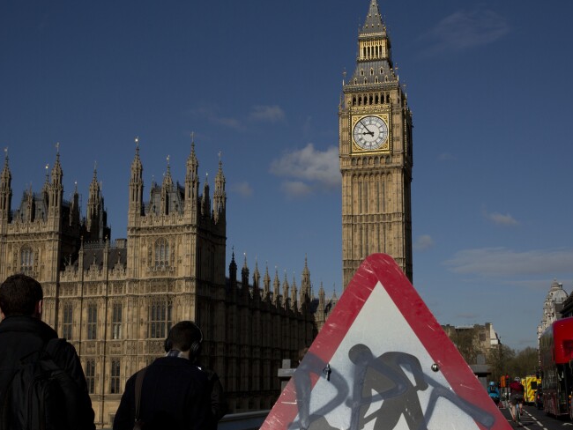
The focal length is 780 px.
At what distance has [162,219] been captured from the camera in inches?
2155

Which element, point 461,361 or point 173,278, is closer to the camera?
point 461,361

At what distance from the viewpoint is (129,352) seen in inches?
2083

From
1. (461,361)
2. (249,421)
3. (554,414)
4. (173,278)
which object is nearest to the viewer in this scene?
(461,361)

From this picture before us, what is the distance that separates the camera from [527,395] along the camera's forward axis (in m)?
63.8

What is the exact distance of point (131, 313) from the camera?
53491 millimetres

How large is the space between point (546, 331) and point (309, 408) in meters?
34.0

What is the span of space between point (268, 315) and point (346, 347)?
65.4m

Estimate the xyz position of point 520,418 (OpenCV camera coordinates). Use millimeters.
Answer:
(10237, 8932, 33590)

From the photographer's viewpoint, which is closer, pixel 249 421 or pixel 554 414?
pixel 249 421

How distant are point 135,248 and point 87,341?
23.8 ft

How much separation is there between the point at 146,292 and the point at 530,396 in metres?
32.4

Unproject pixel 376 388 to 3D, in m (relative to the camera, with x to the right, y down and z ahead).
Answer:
(0.40, 0.76, 3.40)

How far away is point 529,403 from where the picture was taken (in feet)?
220

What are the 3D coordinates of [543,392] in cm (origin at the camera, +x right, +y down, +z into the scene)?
(1375, 951, 4107)

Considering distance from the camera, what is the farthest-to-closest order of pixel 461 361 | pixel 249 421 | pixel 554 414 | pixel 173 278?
pixel 173 278
pixel 554 414
pixel 249 421
pixel 461 361

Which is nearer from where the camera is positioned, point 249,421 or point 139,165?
point 249,421

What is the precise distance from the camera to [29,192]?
5981cm

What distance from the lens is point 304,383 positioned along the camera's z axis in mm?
3466

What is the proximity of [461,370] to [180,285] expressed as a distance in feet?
165

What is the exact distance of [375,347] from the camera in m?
3.50

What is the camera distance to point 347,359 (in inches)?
137

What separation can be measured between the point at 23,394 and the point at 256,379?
6078 cm
